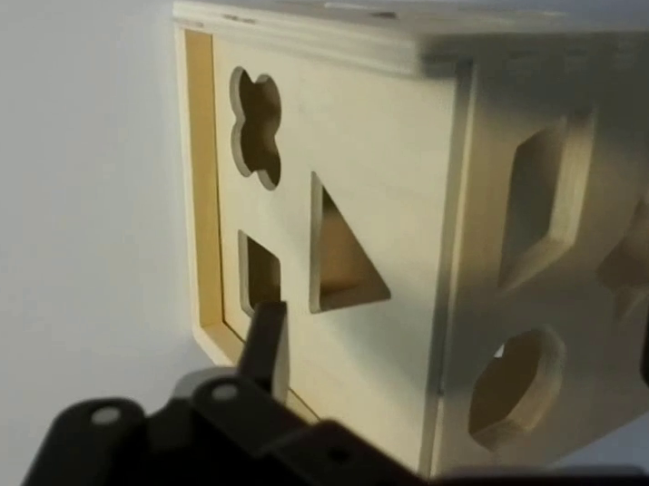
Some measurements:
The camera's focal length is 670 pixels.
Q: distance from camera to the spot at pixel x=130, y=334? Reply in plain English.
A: Around 274mm.
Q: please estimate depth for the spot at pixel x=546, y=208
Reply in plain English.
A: 183mm or so.
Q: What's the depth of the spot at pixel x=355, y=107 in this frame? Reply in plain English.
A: 175mm, roughly.
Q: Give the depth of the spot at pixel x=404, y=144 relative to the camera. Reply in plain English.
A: I'd say 162mm.
